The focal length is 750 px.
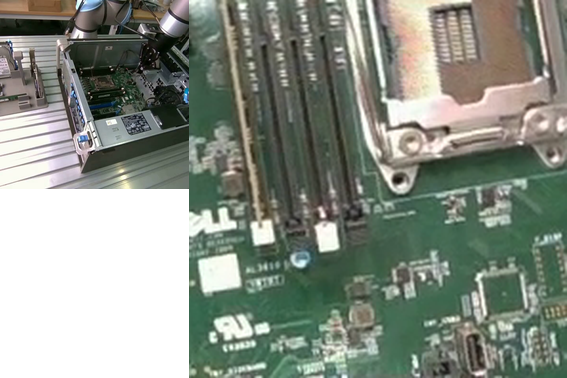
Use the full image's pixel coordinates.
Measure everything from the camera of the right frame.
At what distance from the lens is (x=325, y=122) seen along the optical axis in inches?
10.26

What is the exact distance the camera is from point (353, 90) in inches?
10.41

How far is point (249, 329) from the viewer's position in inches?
10.25

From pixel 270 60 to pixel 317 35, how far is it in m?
0.019

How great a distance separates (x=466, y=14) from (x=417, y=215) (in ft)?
0.242

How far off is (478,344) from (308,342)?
0.059 meters

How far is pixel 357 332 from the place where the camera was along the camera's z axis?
0.867 feet

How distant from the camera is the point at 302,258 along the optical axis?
254mm

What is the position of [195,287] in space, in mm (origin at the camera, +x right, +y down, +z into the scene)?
(-63, 34, 258)

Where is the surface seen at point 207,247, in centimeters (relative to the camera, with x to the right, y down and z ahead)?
(-5.9, 2.0, 25.9)

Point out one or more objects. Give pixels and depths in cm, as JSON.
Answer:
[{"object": "empty processor socket", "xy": [455, 37], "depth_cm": 26.8}]

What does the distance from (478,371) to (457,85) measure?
9.9 cm

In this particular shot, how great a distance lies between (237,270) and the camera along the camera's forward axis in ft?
0.853

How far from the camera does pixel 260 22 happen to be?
10.16 inches

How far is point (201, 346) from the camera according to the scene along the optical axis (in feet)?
0.847
